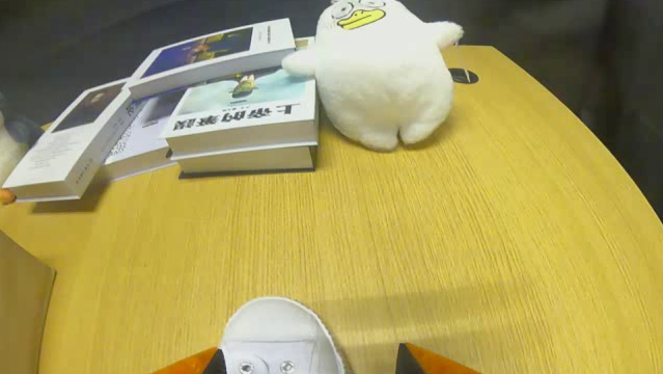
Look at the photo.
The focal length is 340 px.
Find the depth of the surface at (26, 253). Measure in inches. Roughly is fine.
10 in.
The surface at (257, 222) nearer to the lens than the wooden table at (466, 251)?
No.
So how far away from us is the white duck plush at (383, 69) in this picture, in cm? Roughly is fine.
31 cm.
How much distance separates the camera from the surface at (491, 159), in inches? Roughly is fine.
14 in.
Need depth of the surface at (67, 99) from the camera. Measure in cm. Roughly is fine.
63 cm.
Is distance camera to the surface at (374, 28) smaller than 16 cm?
No.
